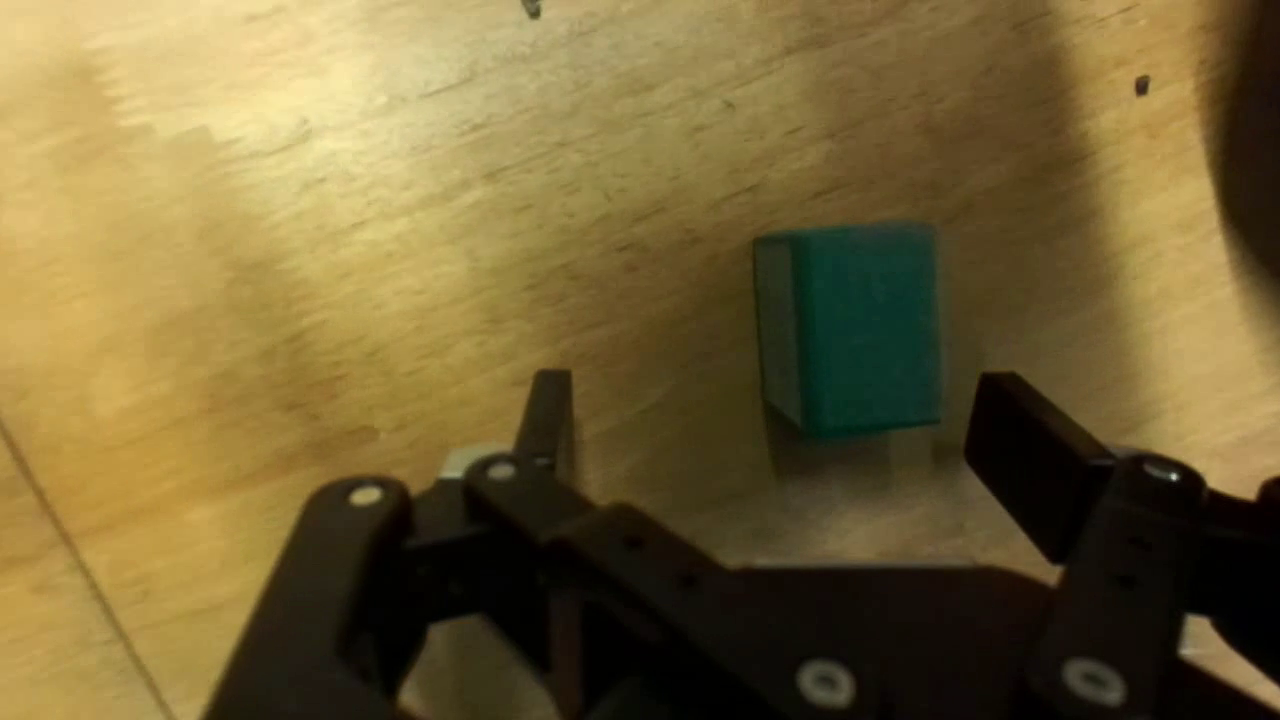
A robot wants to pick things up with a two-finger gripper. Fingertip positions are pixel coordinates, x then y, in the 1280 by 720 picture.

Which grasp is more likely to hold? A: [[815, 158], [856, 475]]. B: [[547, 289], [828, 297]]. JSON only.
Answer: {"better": "A", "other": "finger_hits_object"}

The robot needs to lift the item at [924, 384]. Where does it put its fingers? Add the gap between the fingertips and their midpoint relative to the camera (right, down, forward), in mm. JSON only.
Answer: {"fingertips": [[675, 323], [977, 329]], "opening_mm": 76, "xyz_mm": [46, -9, 182]}

